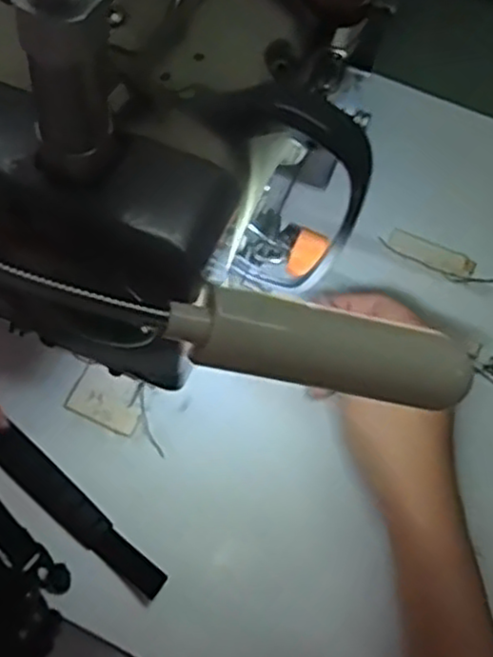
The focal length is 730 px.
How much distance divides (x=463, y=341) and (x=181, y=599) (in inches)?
8.35

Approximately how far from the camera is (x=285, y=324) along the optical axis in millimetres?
200

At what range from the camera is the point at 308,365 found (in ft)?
0.680

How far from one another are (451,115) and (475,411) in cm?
20.5

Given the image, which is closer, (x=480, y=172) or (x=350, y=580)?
(x=350, y=580)

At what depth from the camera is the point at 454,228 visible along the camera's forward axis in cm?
46.9

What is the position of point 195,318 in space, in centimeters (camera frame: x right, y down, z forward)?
(-1.4, -0.3, 19.0)

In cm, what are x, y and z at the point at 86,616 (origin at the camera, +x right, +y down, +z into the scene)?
(-7.8, 13.7, 35.9)

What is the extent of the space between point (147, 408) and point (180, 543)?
0.071m

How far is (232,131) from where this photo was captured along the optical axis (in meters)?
0.199

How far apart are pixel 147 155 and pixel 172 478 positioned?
234 millimetres

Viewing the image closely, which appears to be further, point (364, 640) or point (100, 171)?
point (364, 640)

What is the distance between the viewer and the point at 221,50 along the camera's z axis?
8.27 inches

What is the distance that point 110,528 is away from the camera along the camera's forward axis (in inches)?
14.72

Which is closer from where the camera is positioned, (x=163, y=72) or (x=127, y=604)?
(x=163, y=72)

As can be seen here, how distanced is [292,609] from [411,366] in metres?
0.204

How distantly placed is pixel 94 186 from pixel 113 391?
22.6 cm

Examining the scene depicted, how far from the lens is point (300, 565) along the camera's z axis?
383 millimetres

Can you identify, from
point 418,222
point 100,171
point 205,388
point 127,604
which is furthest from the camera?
point 418,222

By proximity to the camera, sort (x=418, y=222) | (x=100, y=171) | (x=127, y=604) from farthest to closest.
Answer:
1. (x=418, y=222)
2. (x=127, y=604)
3. (x=100, y=171)

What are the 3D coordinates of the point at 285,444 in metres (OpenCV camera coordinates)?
(0.020, 0.061, 0.404)

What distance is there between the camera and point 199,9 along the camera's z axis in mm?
214

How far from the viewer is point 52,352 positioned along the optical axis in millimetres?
404
